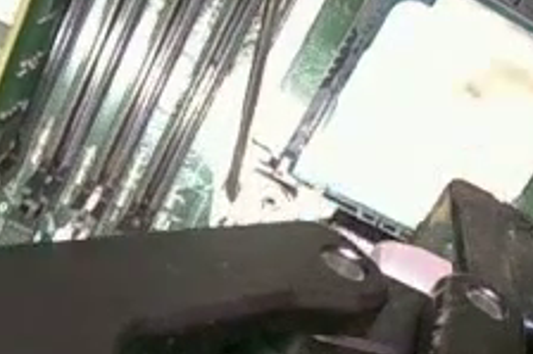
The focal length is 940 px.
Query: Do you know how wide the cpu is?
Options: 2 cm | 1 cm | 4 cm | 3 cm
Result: 4 cm
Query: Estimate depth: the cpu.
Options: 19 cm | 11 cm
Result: 19 cm
